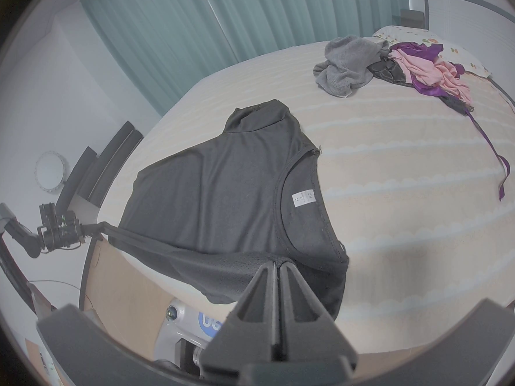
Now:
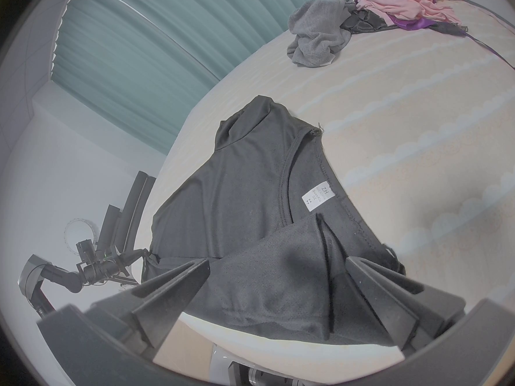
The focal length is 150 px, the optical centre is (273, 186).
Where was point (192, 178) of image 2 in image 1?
[193, 149]
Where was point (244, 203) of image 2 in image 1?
[243, 186]
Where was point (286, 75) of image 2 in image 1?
[305, 90]
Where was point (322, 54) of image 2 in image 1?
[342, 88]
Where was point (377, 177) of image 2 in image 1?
[347, 198]
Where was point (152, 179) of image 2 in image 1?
[139, 133]
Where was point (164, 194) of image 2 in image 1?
[155, 154]
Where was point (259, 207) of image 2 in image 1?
[256, 193]
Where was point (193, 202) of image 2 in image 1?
[190, 171]
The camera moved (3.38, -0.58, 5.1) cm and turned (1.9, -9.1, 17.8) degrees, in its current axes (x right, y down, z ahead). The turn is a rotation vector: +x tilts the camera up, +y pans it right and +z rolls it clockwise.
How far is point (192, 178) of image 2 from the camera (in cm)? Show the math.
Match in image 1: (193, 149)
Lens distortion: too large to triangulate
Estimated depth ~ 36.6 cm
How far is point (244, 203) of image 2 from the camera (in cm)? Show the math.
Match in image 1: (243, 186)
Lens distortion: small
With the camera's turn undone = (243, 186) rotated by (-1.9, 9.1, -17.8) degrees = (269, 196)
Disparity in x = 269 - 244 = 25 px
Pixels from centre = 269 - 273 = -4 px
Depth = (focal length * move right - pixels from centre * move ahead) / disparity = (150 * 3.38 - (-4) * 5.1) / 25 = (507 - (-20.4)) / 25 = 527.4 / 25 = 21.1 cm
